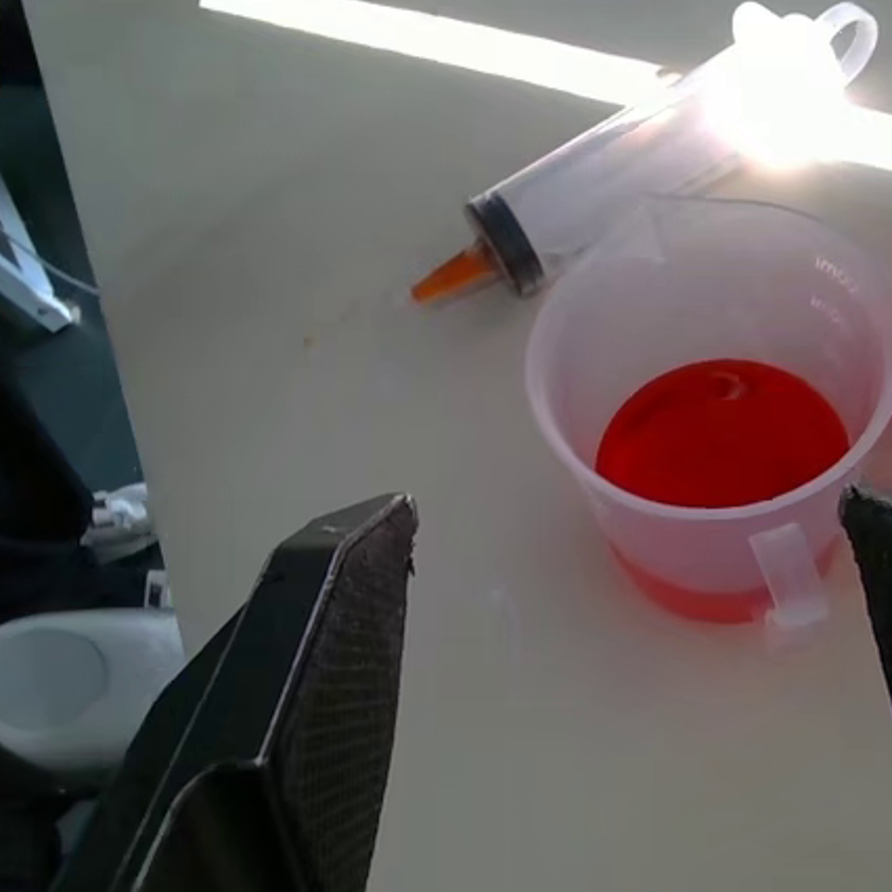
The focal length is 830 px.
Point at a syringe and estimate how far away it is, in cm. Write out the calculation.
Position in the image: (666, 143)
Endpoints: (466, 287), (860, 6)
Apparent span = sqrt((860 - 466)^2 + (287 - 6)^2) = 484 px
Actual span: about 17.3 cm
Distance = focal length * actual span / apparent span = 830 * 17.3 / 484 = 29.7 cm
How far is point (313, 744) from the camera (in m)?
0.064
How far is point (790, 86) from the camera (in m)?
0.303
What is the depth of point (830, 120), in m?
0.305
